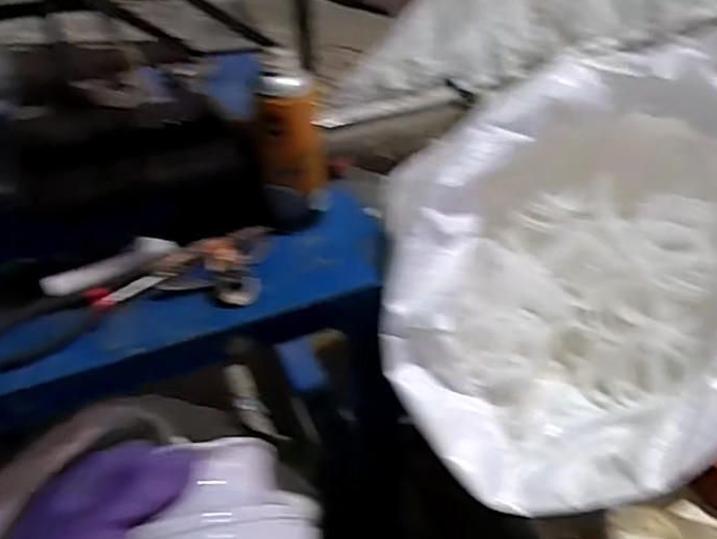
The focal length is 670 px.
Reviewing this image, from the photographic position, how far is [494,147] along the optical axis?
1.788 ft

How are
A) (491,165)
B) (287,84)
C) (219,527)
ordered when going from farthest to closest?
(287,84) → (491,165) → (219,527)

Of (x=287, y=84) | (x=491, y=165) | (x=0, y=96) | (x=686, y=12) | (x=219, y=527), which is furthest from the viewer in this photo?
(x=686, y=12)

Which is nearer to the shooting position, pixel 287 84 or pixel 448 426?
pixel 448 426

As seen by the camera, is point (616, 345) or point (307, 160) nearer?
point (616, 345)

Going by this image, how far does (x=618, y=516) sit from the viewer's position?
47.4 cm

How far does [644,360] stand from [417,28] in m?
0.643

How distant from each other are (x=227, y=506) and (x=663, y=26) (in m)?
0.779

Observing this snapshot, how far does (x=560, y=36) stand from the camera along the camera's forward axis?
2.896ft

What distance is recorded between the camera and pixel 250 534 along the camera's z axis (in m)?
0.362

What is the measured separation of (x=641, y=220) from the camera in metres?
0.597

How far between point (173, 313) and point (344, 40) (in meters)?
2.403

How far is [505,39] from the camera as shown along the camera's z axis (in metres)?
0.910

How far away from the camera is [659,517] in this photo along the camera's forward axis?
0.482 m

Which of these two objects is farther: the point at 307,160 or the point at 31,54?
the point at 31,54

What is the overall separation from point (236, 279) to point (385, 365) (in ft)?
0.564

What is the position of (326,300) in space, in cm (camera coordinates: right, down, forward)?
(-2.9, 2.9, 62.8)

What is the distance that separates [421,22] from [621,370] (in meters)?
0.647

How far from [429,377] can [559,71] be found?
285 millimetres

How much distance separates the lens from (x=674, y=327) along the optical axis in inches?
21.81

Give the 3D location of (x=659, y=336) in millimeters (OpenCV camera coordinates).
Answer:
(258, 57, 558)

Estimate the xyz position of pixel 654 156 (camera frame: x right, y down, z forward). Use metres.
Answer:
(0.273, -0.104, 0.603)

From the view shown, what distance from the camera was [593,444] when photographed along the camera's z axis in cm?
52.7
